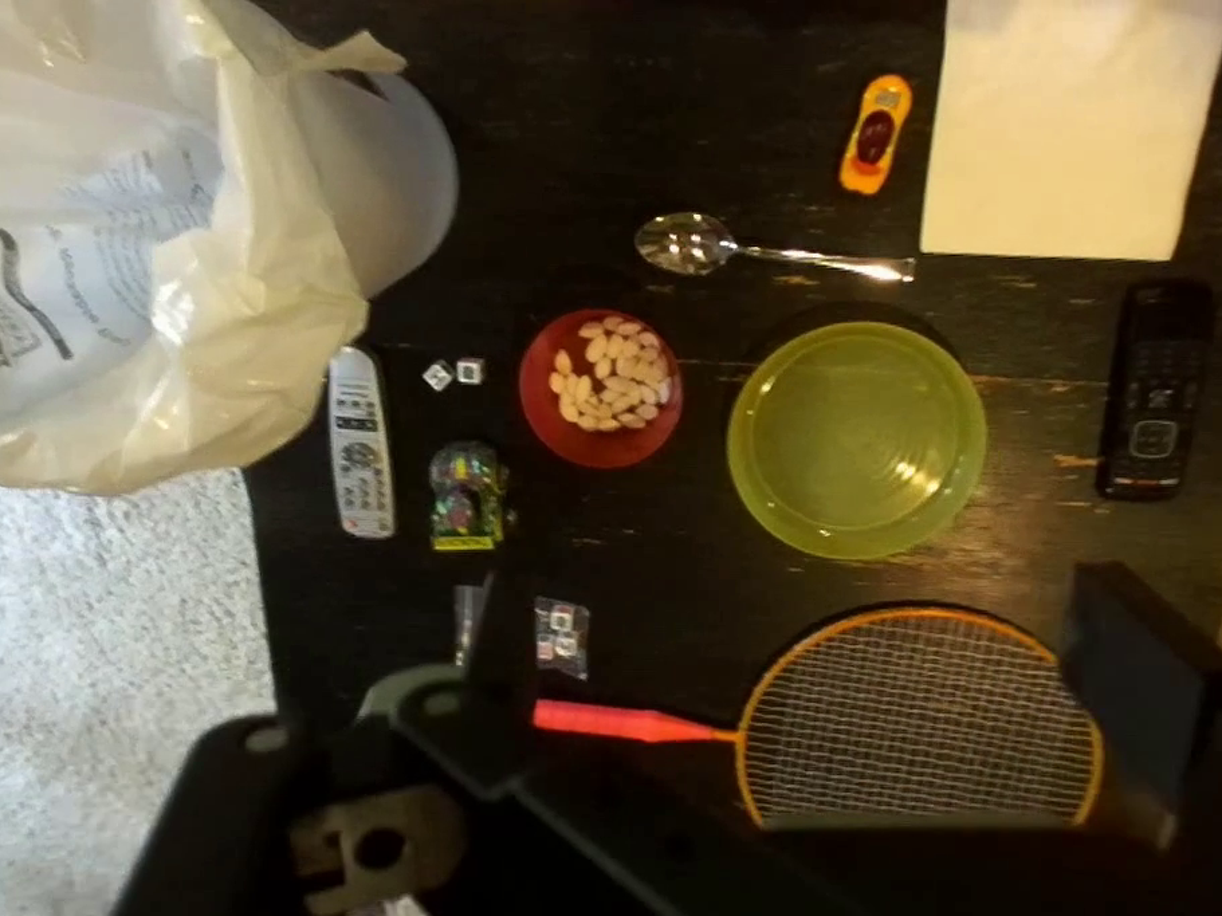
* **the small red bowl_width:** 12.8 cm
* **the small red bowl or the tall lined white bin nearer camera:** the tall lined white bin
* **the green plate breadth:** 19.2 cm
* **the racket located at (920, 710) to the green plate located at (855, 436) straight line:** 25.4 cm
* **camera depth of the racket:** 83.2 cm
